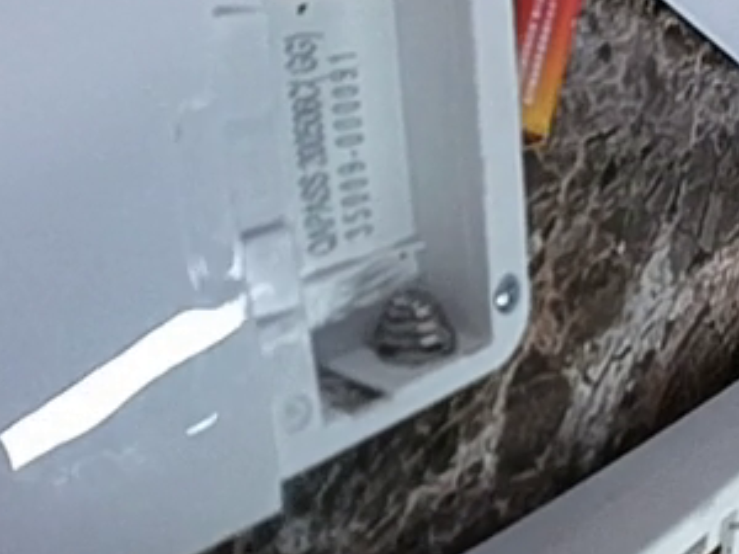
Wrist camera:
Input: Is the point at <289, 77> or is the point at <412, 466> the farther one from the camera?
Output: The point at <412, 466>.
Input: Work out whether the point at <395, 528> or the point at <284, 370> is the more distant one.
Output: The point at <395, 528>.
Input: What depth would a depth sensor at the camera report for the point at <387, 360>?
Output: 8.1 cm.
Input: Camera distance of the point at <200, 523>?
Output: 6.2 cm.
